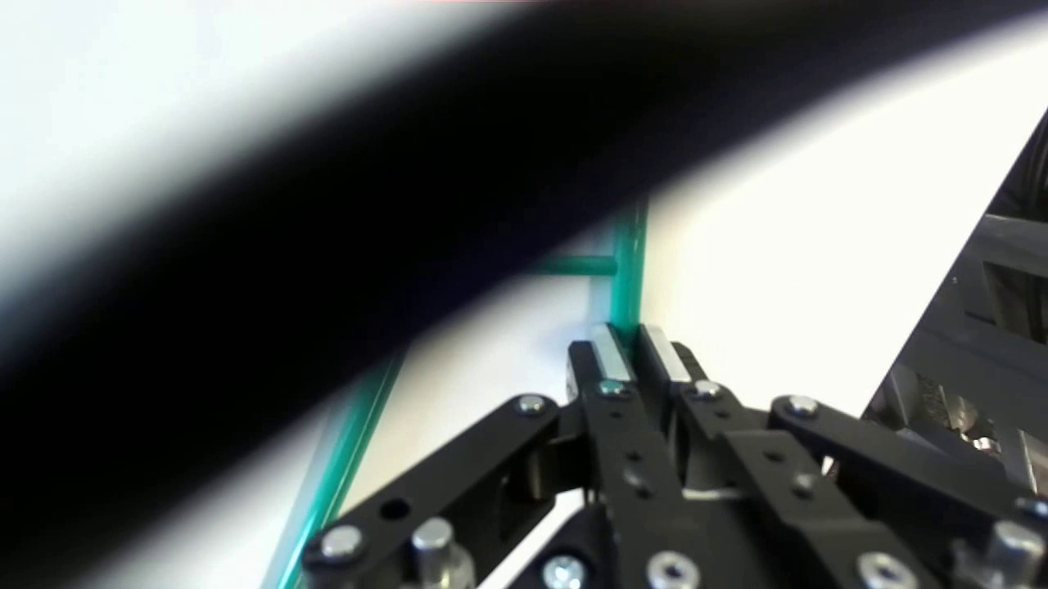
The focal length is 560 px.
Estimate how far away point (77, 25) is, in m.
0.138
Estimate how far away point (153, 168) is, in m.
0.148
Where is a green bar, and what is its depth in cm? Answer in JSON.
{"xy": [562, 264], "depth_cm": 15.9}
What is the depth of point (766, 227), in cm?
15.9
